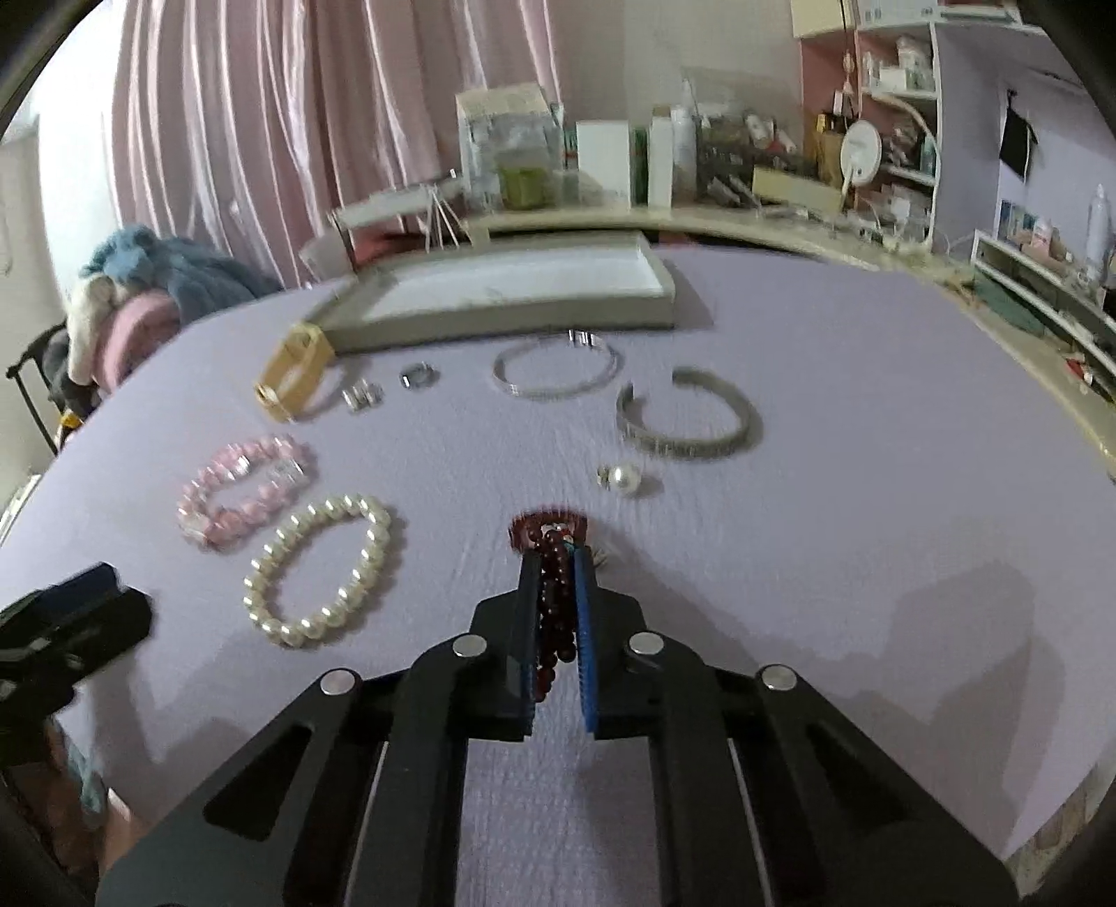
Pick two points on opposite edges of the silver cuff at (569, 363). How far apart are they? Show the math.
Actual size ≈ 7.8 cm
Opposite edges: (496, 381), (617, 352)
Size in pixels = sqrt((617 - 496)^2 + (381 - 352)^2) = 124 px
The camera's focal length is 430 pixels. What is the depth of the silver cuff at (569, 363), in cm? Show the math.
Distance = focal length * actual size / size in pixels = 430 * 7.8 / 124 = 27.0 cm
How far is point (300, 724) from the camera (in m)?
0.053
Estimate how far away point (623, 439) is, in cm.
20.2
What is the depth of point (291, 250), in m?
0.999
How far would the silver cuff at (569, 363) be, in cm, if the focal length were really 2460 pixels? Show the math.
Distance = focal length * actual size / size in pixels = 2460 * 7.8 / 124 = 154.7 cm
